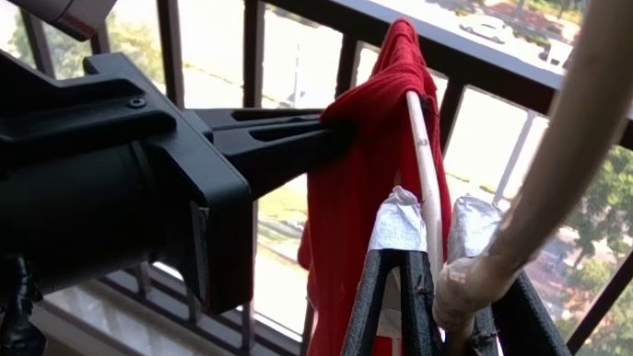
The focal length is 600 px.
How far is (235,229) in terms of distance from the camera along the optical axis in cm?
16.8

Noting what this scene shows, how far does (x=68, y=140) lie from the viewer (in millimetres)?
172

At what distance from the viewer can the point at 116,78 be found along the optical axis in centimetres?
18.5

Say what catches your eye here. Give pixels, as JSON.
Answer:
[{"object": "white hanger", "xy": [423, 170]}]

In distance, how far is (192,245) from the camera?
0.589 ft

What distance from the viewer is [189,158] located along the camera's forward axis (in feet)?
0.57

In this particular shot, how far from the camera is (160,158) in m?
0.18

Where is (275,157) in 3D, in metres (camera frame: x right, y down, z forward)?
(-0.015, -0.007, 0.215)

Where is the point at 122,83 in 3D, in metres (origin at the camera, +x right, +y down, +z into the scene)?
(-0.057, -0.027, 0.186)

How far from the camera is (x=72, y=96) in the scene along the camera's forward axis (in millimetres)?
180

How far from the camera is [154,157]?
0.18 m
